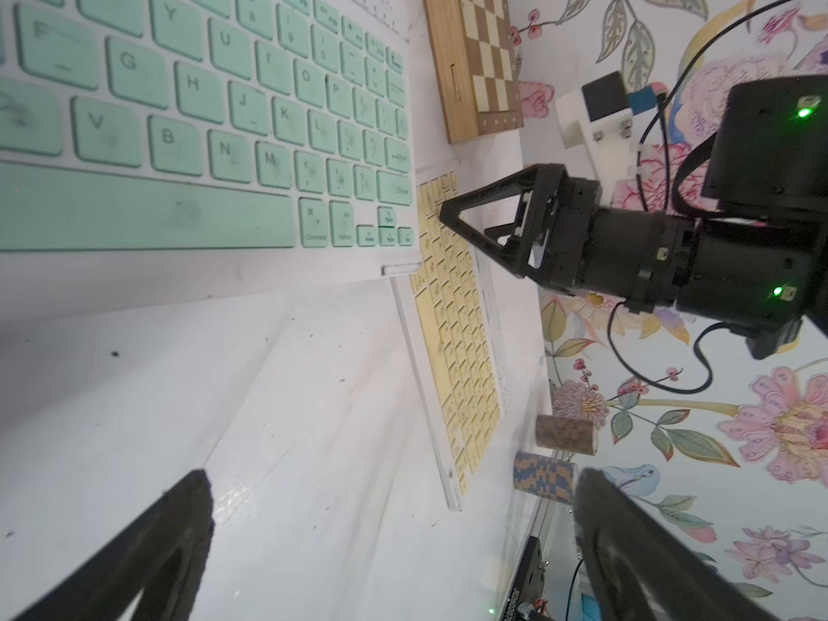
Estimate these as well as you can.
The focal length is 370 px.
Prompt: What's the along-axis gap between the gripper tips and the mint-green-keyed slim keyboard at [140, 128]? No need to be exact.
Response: 46 mm

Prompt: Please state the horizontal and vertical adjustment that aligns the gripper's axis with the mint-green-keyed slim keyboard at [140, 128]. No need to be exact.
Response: Left by 70 mm, then up by 78 mm

